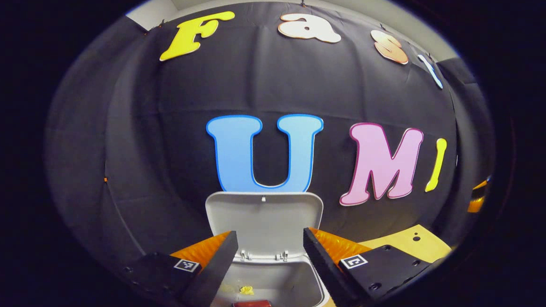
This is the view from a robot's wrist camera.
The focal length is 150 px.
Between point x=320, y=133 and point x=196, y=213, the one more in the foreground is point x=320, y=133.
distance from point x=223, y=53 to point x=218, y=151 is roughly 15.0in
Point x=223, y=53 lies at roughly 15.1in from the camera.
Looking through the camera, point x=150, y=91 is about 15.3in away.
